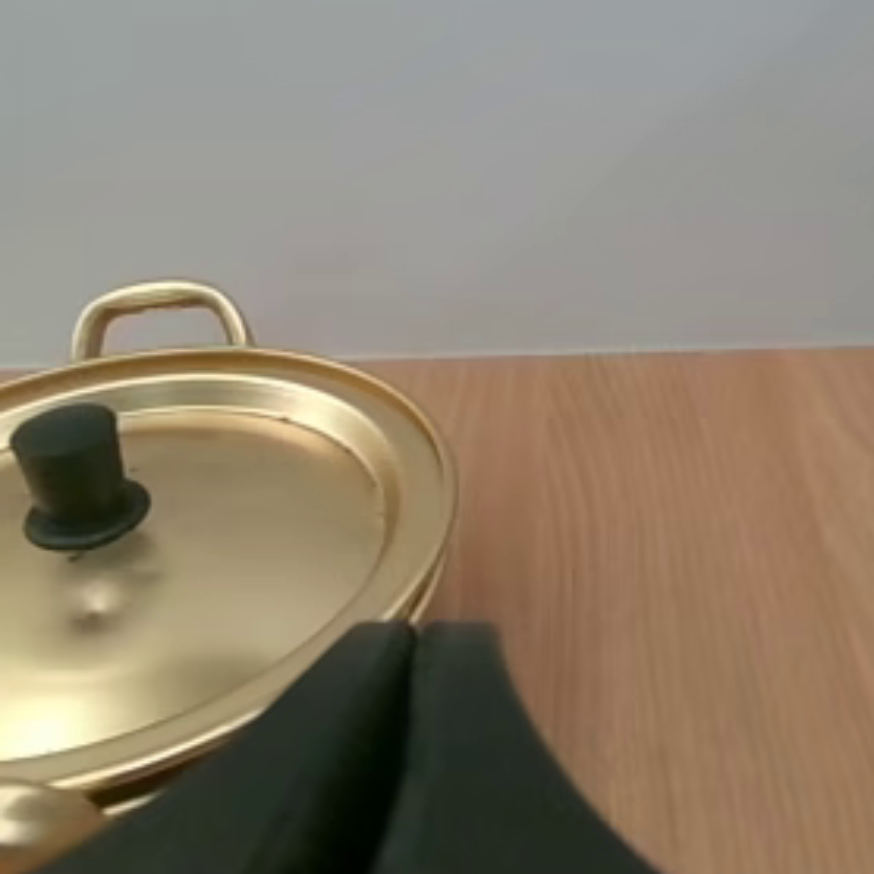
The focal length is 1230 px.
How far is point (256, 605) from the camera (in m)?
0.258
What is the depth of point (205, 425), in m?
0.330
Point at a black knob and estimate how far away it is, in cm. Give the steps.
Pixel: (70, 448)
Edge pixels: (68, 405), (92, 544)
Apparent size = sqrt((92 - 68)^2 + (544 - 405)^2) = 141 px
Actual size: about 3.3 cm
Depth = focal length * actual size / apparent size = 1230 * 3.3 / 141 = 28.8 cm
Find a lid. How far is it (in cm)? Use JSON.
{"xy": [77, 570], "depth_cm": 27.0}
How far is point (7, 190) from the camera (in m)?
0.479
